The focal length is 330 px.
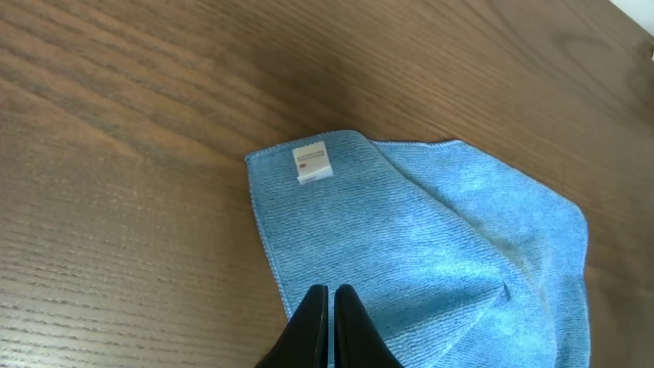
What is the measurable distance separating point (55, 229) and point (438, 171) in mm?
236

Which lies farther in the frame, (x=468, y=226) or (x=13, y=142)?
(x=468, y=226)

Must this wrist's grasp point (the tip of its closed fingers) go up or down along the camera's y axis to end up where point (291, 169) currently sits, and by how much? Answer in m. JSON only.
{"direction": "up", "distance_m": 0.043}

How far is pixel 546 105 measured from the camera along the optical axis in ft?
1.07

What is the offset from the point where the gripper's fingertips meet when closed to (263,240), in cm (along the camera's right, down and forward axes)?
(-3.8, -0.1, 9.8)

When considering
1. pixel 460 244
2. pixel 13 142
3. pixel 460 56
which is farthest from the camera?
pixel 460 56

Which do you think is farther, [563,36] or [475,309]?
[563,36]

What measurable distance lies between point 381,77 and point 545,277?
21.1 cm

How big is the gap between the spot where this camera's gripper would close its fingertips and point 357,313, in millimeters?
22

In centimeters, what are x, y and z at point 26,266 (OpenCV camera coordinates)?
(-13.9, 3.7, 15.0)

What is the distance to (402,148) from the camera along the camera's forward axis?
242mm

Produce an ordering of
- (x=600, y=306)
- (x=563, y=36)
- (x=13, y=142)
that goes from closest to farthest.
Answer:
1. (x=13, y=142)
2. (x=600, y=306)
3. (x=563, y=36)

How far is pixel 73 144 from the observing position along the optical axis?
162 mm

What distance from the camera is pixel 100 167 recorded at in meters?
0.17

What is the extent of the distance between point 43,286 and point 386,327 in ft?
0.59

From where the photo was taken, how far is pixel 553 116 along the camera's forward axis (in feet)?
1.08

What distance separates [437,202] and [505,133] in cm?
12.5

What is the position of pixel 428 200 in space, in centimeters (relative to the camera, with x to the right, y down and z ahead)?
(6.5, 1.1, 22.0)

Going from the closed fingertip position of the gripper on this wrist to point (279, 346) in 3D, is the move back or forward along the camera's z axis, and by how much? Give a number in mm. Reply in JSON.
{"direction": "back", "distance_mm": 34}

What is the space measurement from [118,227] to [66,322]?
4.7 cm

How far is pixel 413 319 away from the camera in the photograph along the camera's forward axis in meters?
0.21

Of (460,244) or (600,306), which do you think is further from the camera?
(600,306)

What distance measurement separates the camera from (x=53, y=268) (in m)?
0.15

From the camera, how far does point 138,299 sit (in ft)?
0.54

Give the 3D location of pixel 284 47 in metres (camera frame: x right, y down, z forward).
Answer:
(-0.030, -0.089, 0.216)

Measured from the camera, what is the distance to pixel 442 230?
216mm

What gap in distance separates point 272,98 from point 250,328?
0.14 m
